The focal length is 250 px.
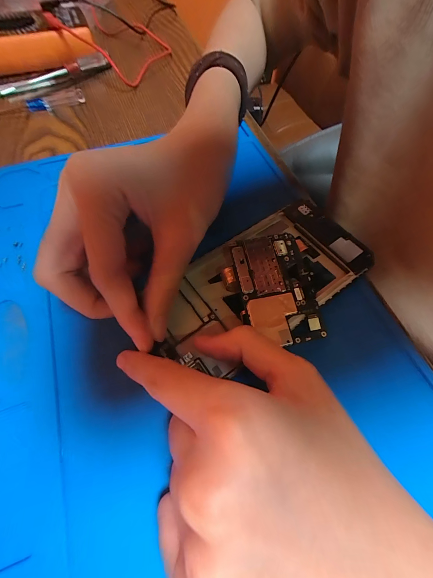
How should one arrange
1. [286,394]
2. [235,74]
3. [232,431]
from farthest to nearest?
[235,74] → [286,394] → [232,431]

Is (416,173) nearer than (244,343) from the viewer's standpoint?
No

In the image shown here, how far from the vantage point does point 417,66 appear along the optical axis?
0.585 feet

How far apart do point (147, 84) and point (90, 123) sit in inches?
3.66

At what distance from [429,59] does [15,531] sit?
351mm

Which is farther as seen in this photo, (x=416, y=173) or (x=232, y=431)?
(x=416, y=173)

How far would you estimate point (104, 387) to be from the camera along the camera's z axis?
5.30 inches

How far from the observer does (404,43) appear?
0.174 meters

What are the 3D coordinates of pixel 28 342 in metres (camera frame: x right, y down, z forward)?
(-0.103, 0.029, 0.139)

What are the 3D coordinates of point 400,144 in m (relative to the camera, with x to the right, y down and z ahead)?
(0.155, -0.122, 0.214)

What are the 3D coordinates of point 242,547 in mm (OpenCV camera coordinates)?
(6, 63, 62)

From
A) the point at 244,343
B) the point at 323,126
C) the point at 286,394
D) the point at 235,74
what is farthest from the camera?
the point at 323,126

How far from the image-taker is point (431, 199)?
21.9cm

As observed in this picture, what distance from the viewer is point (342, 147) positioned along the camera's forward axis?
0.795 ft

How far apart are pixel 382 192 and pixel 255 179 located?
131mm

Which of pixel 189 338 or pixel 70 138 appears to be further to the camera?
pixel 70 138

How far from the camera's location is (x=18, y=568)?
99 millimetres

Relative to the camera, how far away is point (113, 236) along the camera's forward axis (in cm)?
10.9

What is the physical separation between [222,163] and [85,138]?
0.173 metres

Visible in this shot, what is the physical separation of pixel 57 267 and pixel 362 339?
166 mm

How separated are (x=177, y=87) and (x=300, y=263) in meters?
0.261

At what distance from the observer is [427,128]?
7.81 inches

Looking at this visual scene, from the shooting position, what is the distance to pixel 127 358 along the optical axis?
129 millimetres
